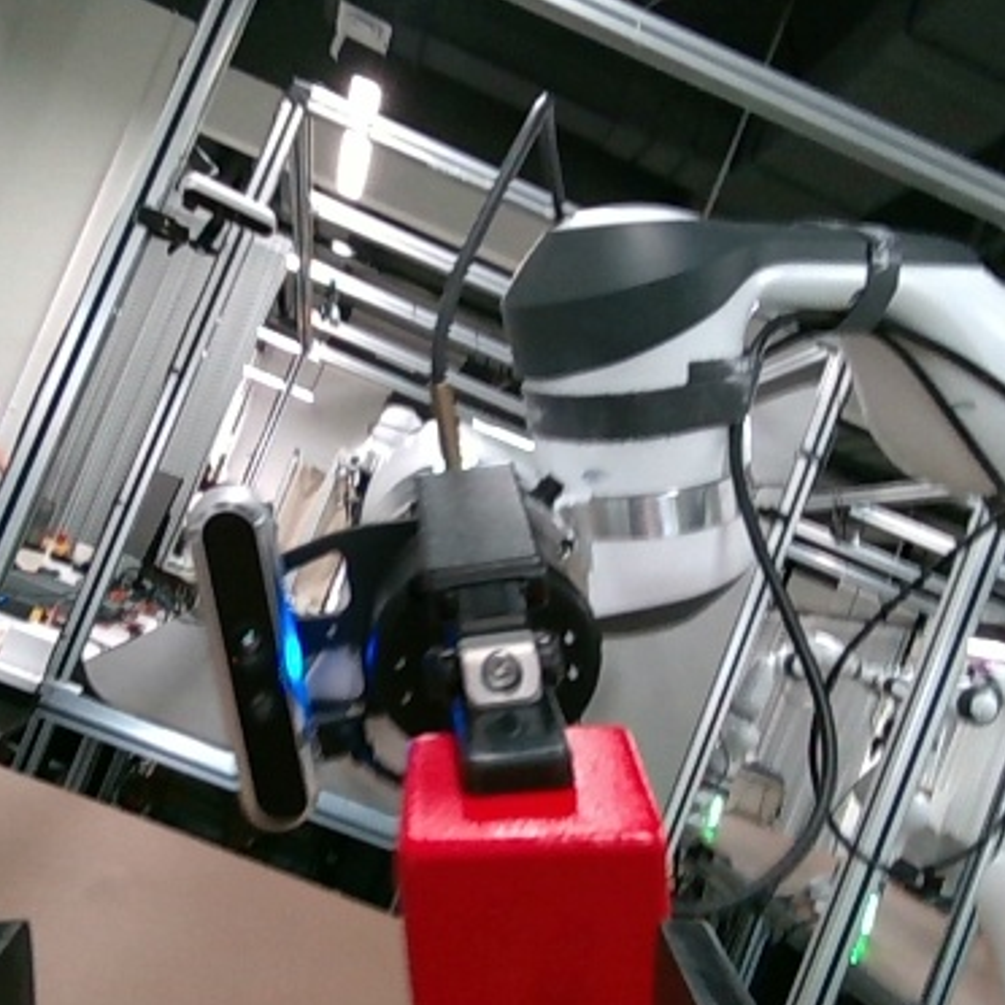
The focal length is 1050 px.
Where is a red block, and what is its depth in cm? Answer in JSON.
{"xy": [533, 892], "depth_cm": 23.0}
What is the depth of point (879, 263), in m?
0.524
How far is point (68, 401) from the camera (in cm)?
127.6
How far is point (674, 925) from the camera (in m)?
0.144
